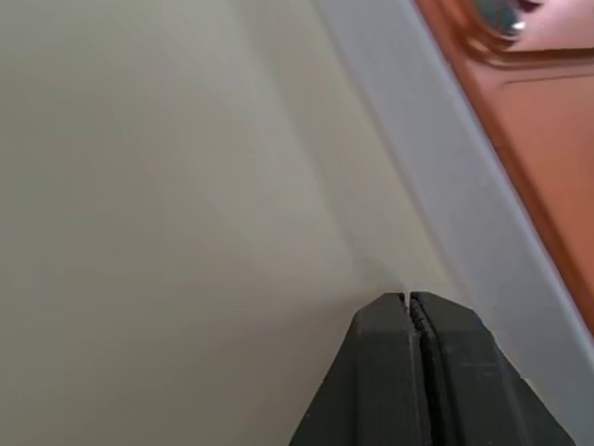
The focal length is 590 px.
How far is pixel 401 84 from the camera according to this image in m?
0.114

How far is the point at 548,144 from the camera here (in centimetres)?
11.4

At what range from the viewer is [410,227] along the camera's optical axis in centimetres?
11.2

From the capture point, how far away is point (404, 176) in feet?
0.380

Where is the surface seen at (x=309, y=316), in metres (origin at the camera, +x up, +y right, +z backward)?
(-0.015, 0.002, -0.096)

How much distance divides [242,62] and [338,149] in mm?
24

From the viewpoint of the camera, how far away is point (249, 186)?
0.334 ft

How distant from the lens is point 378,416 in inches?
2.46

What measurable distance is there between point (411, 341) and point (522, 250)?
1.43 inches

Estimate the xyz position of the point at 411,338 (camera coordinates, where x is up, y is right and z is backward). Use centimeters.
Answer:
(-1.5, 1.5, -7.5)

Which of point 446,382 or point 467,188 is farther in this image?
point 467,188

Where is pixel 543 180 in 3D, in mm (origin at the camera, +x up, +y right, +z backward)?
(8, 46, -108)

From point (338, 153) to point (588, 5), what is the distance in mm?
87

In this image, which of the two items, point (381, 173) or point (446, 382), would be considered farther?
point (381, 173)

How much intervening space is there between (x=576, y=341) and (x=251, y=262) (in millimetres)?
55

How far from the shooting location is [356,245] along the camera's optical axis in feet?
0.344

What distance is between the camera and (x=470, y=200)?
0.347 ft

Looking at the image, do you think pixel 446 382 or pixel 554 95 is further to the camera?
pixel 554 95

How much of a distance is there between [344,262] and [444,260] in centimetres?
2.1

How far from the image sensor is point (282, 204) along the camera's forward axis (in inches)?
4.09
